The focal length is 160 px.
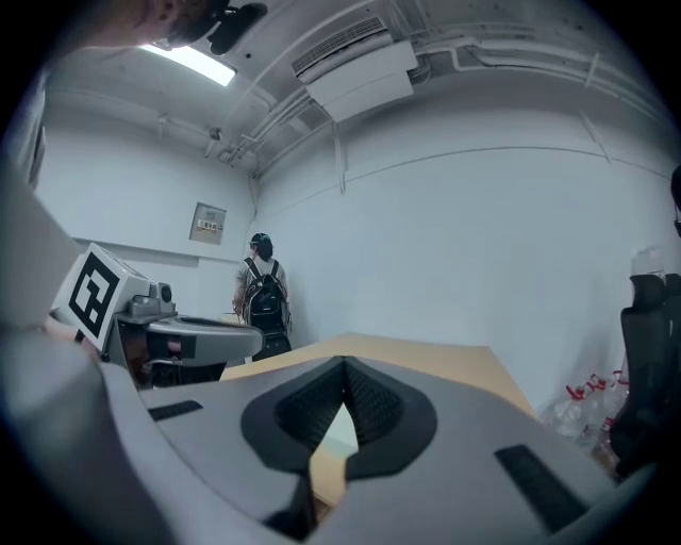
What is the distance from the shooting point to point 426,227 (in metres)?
1.059

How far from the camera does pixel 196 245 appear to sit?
1725mm

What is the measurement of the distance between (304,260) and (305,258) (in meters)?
0.026

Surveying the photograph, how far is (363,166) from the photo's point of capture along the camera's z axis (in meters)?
1.373

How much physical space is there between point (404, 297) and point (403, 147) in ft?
4.411

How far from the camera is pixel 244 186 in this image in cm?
226.6

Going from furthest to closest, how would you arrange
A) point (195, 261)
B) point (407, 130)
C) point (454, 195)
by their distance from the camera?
point (195, 261) → point (407, 130) → point (454, 195)

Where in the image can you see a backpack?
(261, 293)

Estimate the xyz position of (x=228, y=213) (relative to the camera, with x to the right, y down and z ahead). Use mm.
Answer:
(-1797, -958, 2085)

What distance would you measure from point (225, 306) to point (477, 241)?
295.8 cm

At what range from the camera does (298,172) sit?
6.291ft

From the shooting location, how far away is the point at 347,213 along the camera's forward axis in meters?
1.433

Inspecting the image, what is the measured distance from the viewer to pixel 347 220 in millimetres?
1426

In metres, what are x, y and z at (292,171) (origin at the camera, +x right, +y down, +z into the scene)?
(-0.745, -1.473, 2.002)

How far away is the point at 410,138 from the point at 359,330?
1.790 metres

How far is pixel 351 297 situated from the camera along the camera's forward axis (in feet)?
4.391

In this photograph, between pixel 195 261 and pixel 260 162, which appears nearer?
pixel 195 261

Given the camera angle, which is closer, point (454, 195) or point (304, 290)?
point (454, 195)
